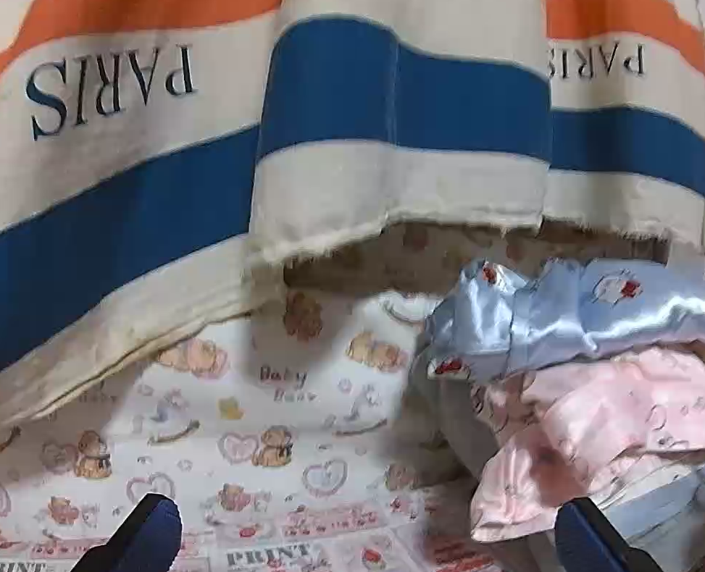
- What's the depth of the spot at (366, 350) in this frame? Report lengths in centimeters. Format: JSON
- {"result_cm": 30.9}
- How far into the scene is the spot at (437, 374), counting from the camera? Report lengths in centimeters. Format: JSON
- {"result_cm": 23.2}
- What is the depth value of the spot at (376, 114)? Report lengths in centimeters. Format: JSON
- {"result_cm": 20.2}
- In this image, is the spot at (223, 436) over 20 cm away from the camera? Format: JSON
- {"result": true}
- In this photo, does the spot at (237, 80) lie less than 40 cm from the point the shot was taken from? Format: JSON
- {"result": true}
